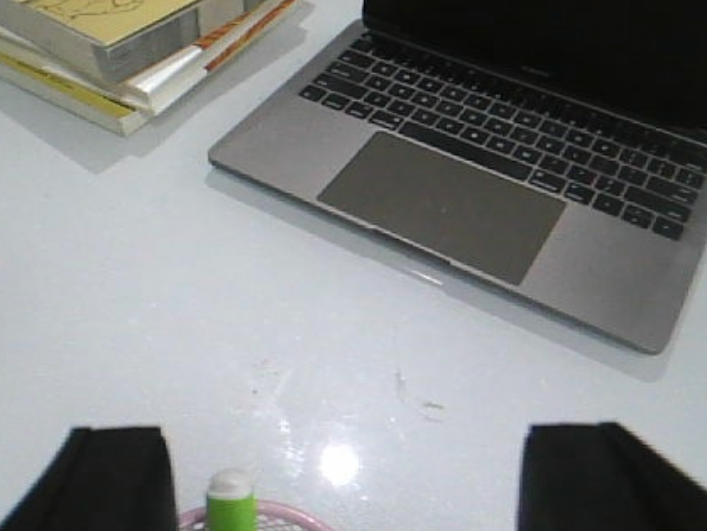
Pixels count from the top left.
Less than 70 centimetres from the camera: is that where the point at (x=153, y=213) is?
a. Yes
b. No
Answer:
a
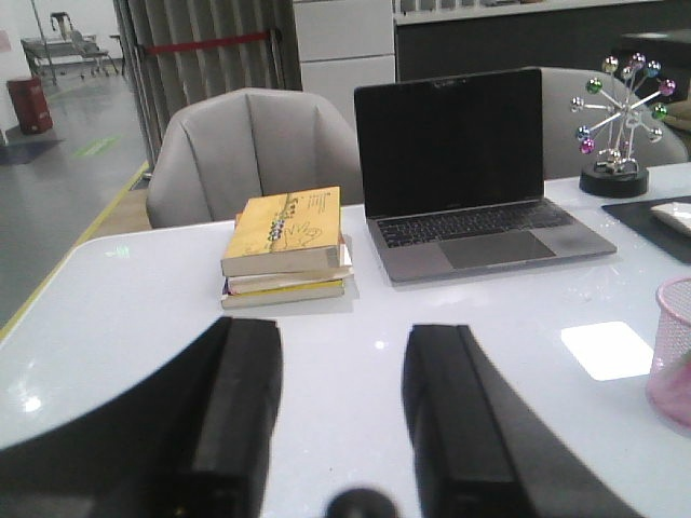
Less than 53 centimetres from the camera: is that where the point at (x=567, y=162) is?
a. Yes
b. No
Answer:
b
